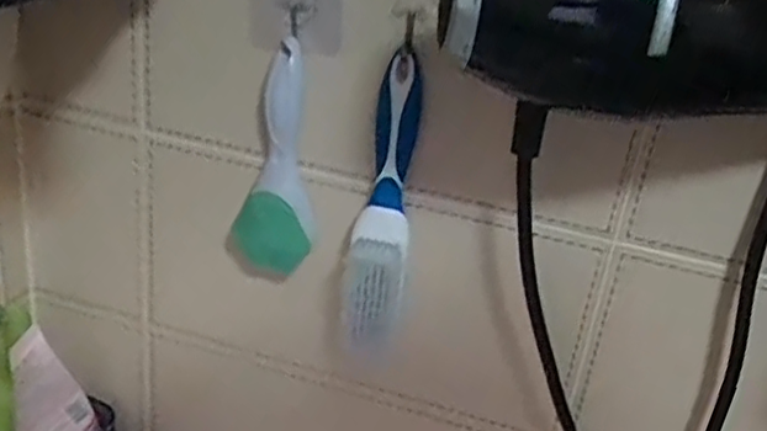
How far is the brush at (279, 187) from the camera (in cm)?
48.9
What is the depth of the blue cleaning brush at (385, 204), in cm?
46.3
